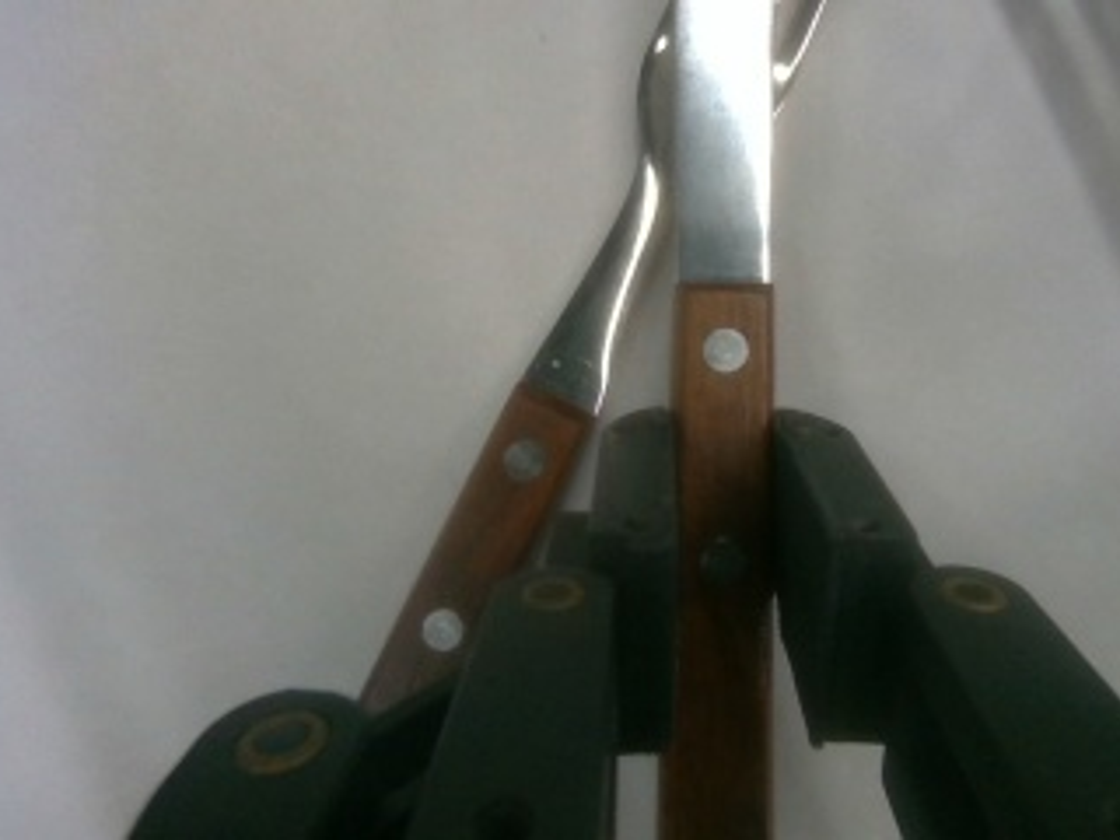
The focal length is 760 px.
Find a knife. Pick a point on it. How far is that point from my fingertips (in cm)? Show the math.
Where the fingertips would meet: at (714, 465), depth ~ 11.2 cm
Knife: at (719, 761), depth ~ 8.5 cm
Ahead = object depth - fingertip depth = 8.5 - 11.2 = -2.7 cm
Right of the fingertips ~ -0.2 cm
Down from the fingertips ~ 3.2 cm
Straight-line distance = sqrt(ahead**2 + right**2 + down**2) = sqrt((-2.7)**2 + (-0.2)**2 + 3.2**2) = 4.2 cm
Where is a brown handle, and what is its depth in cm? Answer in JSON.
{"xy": [526, 456], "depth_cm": 11.3}
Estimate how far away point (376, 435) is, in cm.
12.1
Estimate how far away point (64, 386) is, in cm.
11.9
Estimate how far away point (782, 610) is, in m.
0.083
